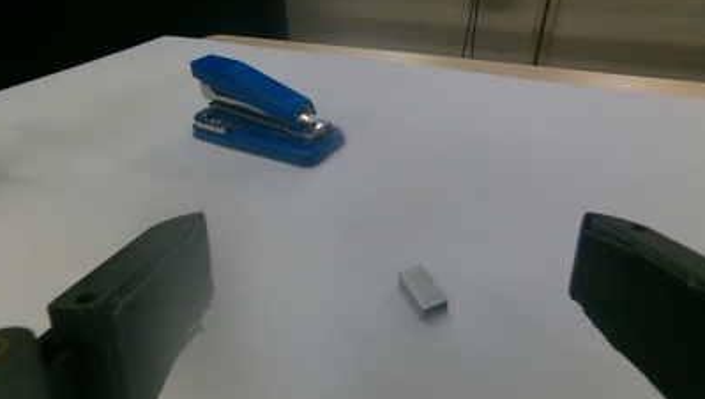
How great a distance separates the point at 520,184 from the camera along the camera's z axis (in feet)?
0.794

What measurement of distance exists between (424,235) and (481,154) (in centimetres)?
9.6

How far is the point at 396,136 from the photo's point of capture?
0.305 metres

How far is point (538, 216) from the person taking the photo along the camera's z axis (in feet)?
0.715

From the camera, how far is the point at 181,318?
0.253ft

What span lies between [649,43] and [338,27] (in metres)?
1.091

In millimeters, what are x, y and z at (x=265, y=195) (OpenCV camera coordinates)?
(-57, -3, 256)

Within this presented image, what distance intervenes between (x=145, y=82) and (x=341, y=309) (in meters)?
0.417

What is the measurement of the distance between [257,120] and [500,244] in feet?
0.656

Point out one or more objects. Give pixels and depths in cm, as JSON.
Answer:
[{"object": "staple block", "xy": [424, 292], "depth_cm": 17.7}]

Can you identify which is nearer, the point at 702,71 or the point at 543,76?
the point at 543,76

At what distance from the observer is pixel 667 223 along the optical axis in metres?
0.204

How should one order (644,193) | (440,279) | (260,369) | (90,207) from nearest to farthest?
(260,369)
(440,279)
(644,193)
(90,207)

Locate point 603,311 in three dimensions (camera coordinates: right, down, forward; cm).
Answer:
(5.0, 2.3, 7.6)

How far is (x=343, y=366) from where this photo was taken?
6.16 inches

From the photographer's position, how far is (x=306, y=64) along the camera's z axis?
18.18 inches

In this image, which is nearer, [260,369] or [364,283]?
[260,369]

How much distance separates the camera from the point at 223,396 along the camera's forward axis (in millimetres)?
150
